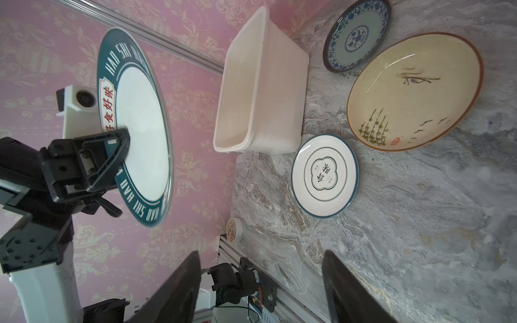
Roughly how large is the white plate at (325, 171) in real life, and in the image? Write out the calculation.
Physical size ≈ 17.7 cm
Edge pixels: (324, 134), (324, 217)
Size in the image = 217 - 134 = 83 px
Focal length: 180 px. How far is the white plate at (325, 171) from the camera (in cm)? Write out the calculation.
Distance from the camera = focal length · physical size / size in the image = 180 · 17.7 / 83 = 38.4 cm
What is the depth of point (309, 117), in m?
0.499
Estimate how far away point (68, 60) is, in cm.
58.3
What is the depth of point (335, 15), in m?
0.476
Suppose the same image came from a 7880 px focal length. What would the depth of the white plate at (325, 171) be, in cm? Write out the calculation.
Distance from the camera = focal length · physical size / size in the image = 7880 · 17.7 / 83 = 1680.4 cm
